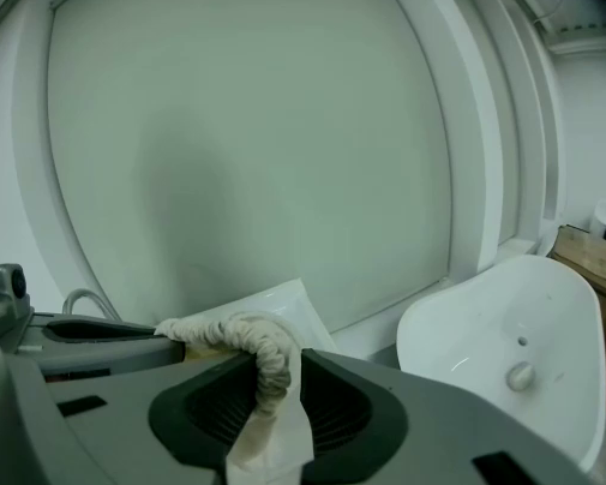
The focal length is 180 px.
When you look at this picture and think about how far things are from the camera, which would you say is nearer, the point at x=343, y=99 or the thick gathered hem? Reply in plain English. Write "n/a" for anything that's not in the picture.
The nearer one is the thick gathered hem.
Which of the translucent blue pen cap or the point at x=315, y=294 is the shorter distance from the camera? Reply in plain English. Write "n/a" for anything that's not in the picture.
n/a
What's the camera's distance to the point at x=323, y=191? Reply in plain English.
I'd estimate 57.2 centimetres.
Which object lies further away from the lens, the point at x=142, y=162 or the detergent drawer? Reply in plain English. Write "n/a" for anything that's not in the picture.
n/a
